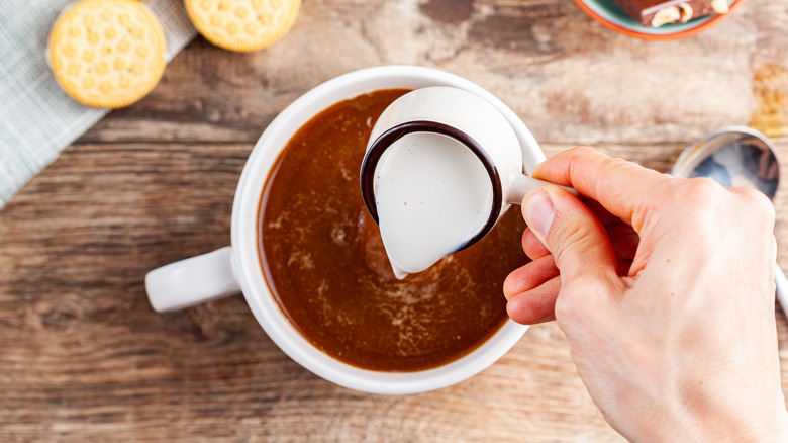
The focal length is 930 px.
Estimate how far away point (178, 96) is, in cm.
38.9
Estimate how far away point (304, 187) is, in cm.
34.5
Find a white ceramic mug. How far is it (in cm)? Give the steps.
Location: (245, 245)
Endpoints: (258, 321), (455, 75)
Span in the image = sqrt((455 - 258)^2 + (321 - 75)^2) = 315 px
Physical span: about 11.2 cm
Distance = focal length * physical span / span in the image = 930 * 11.2 / 315 = 33.1 cm
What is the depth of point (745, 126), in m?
0.394
